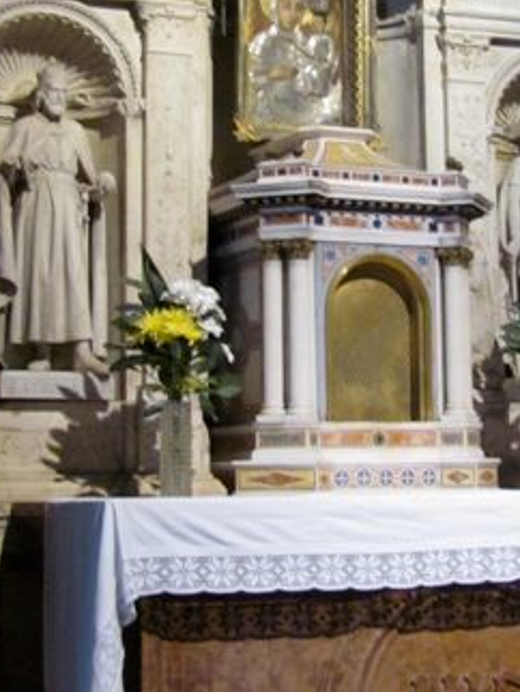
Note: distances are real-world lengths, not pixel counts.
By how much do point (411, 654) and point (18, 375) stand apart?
1901 mm

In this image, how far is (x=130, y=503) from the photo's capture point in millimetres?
5682

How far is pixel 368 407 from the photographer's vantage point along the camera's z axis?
694 centimetres

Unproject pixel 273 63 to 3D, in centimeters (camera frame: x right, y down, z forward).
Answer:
(6, -120, 754)

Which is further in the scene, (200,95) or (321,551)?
(200,95)

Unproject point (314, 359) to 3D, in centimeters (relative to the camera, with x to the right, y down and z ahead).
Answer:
(21, 5, 673)

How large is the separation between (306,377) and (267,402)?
176 millimetres

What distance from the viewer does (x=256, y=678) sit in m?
5.99

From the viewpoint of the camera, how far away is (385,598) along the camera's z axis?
20.3 feet

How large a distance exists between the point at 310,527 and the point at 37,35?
2.59 metres

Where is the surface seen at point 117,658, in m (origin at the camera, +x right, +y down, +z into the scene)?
(-0.44, 0.96, 5.56)

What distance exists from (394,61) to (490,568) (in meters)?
2.72

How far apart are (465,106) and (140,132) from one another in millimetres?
1474

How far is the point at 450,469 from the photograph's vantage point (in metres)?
6.79

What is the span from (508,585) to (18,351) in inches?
84.2

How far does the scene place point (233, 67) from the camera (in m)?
7.72

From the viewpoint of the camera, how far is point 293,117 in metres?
7.53

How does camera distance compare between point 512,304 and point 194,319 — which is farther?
point 512,304

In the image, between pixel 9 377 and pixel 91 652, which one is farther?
pixel 9 377

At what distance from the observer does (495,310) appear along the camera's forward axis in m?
7.78

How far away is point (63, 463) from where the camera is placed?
7.01 meters
